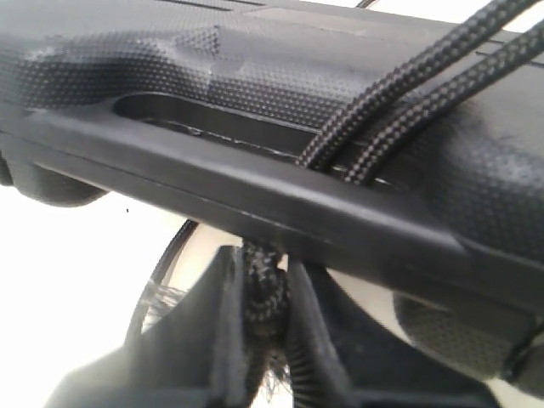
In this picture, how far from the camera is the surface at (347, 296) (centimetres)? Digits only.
8.8
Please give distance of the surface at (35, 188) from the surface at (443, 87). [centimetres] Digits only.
11.3
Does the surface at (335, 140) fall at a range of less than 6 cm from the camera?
No.
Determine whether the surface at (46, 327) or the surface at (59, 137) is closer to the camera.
surface at (59, 137)
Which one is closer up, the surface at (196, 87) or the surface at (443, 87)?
surface at (443, 87)
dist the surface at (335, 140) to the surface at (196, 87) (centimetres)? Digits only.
3.8
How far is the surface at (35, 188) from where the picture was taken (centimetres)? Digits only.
12.4
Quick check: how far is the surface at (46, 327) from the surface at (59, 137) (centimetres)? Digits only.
20.1
